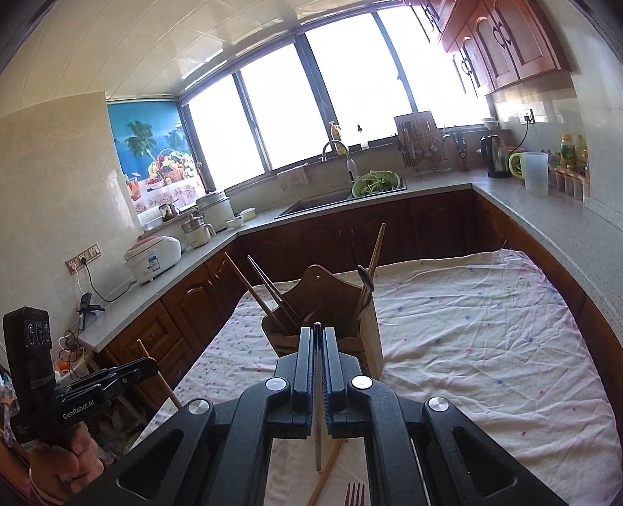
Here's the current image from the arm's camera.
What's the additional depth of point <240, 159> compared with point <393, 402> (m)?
2.10 m
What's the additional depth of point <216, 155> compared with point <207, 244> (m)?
0.66 m
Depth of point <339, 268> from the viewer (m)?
1.46 m
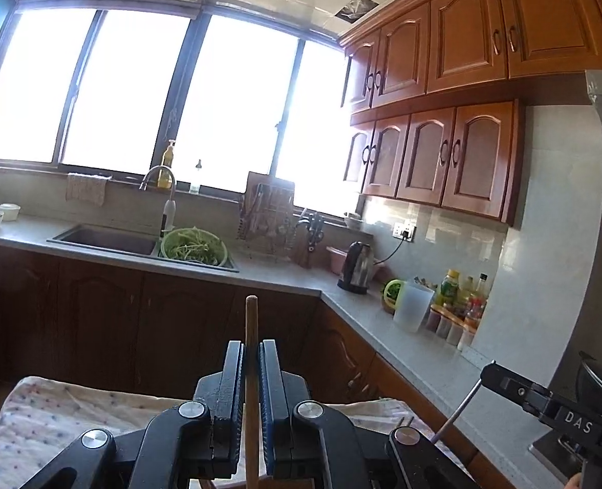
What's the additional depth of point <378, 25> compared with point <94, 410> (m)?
1.03 m
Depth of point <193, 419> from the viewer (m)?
0.07 m
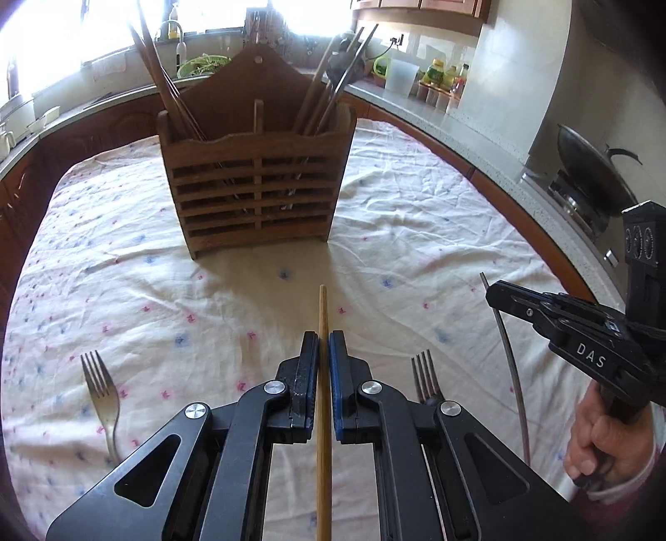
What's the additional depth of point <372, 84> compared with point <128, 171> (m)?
0.61 m
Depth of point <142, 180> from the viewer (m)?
0.30 m
